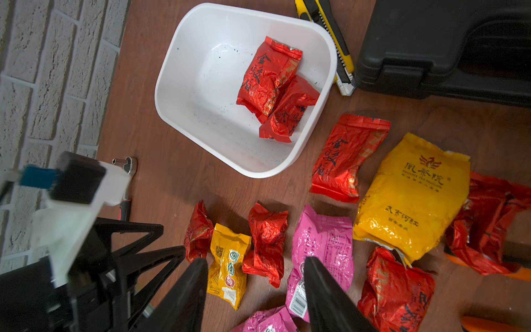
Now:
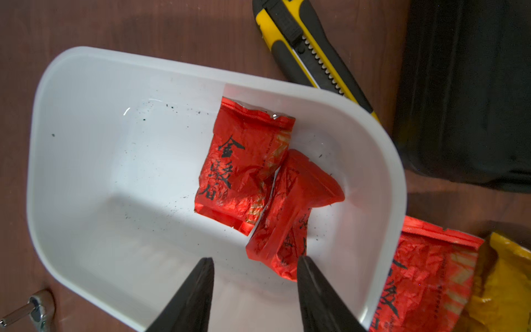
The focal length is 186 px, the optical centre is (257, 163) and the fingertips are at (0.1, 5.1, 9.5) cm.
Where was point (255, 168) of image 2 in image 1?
[274, 75]
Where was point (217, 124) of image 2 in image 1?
[260, 47]
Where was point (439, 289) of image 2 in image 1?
[360, 148]
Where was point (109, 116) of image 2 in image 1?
[204, 49]
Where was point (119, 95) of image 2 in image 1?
[211, 38]
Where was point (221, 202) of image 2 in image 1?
[252, 93]
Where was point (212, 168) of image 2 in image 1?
[252, 69]
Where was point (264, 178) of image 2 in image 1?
[278, 85]
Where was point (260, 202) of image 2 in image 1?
[273, 99]
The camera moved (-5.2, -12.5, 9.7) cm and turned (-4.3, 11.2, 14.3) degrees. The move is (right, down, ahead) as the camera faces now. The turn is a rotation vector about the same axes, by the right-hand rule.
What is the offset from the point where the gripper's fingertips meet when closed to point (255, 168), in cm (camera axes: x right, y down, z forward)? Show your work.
Match in image 1: (274, 75)
Lens distortion: small, but non-square pixels can throw off triangulation
Depth by eye ~ 13.5 cm
Right of the camera = (x - centre x) * depth / focal length = (255 - 257) * 13.5 / 186 = -0.1 cm
Down from the camera = (y - centre y) * depth / focal length = (168 - 163) * 13.5 / 186 = 0.4 cm
Offset = (right, down, depth) - fingertips = (-0.1, 0.4, 13.5) - (0.1, 5.1, 9.5) = (-0.2, -4.7, 4.0) cm
Between the fingers? no
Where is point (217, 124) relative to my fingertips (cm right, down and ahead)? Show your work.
Match in image 1: (260, 47)
Lens distortion: small, but non-square pixels can throw off triangulation
Depth by eye ~ 13.8 cm
Right of the camera ~ -2.9 cm
Down from the camera ~ -2.7 cm
Offset = (right, down, depth) - fingertips = (-2.9, -2.7, 13.8) - (0.1, 5.1, 9.5) = (-3.0, -7.8, 4.3) cm
Between the fingers? no
